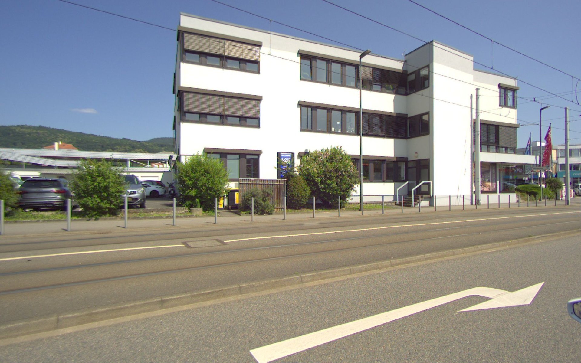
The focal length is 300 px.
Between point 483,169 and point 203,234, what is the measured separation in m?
27.6

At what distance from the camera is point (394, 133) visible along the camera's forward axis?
24177mm

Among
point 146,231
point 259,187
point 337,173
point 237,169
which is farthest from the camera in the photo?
point 237,169

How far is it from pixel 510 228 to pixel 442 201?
1391 centimetres

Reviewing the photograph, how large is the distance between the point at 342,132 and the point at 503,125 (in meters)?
17.2

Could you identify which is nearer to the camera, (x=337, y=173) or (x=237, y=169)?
(x=337, y=173)

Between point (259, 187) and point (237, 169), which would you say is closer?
point (259, 187)

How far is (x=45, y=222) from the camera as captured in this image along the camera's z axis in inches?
393

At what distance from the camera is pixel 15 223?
375 inches

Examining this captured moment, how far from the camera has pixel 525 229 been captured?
9.43 m

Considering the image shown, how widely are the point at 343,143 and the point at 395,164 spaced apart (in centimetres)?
535

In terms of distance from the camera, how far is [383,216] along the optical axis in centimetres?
1312

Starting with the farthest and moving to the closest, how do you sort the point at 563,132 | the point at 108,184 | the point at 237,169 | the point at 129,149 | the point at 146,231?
the point at 129,149, the point at 563,132, the point at 237,169, the point at 108,184, the point at 146,231

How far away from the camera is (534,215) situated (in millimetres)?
13947

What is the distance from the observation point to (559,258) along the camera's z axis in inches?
247

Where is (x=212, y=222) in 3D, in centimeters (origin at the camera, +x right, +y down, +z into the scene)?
(-291, 135, 1084)

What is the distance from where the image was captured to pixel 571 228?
10.2m

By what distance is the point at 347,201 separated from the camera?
1860cm

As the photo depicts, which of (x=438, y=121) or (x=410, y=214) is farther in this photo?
(x=438, y=121)

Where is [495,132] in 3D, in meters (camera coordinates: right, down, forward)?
(18.87, -4.56, 27.68)

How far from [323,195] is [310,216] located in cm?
461

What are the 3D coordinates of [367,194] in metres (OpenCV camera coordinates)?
(5.76, 0.76, 23.09)

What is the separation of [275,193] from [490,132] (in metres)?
26.1
